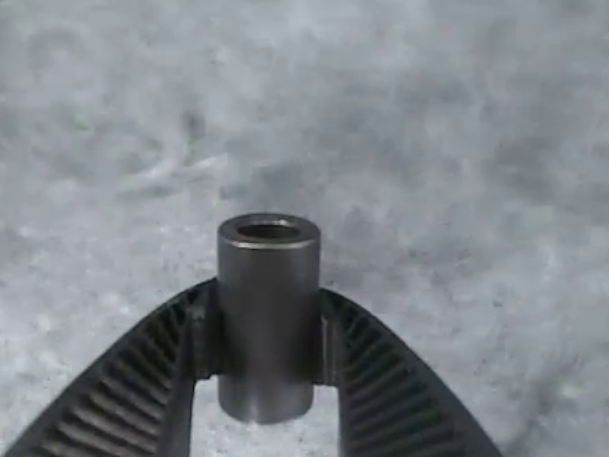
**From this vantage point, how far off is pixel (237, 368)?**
4.6 in

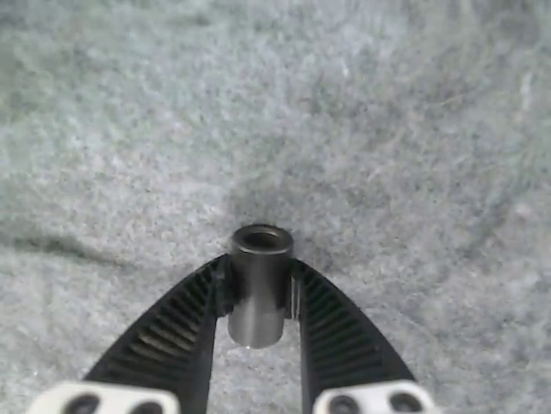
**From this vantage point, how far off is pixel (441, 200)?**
4.5 in

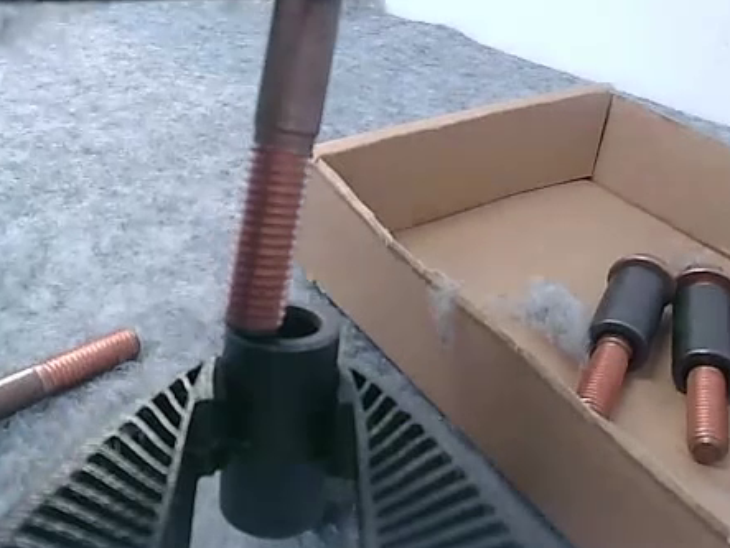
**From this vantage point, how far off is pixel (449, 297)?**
6.9 in

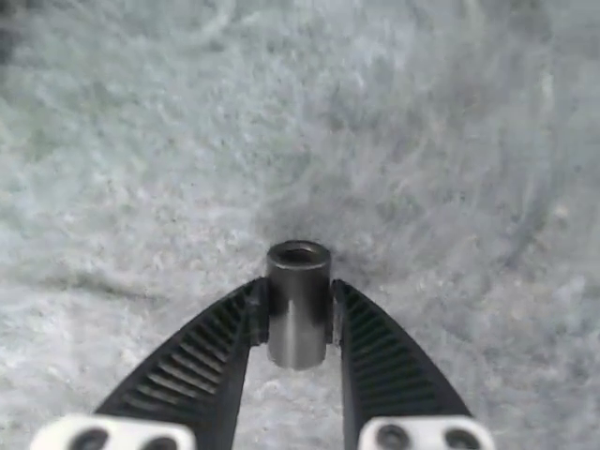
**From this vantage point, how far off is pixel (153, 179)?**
4.7 in

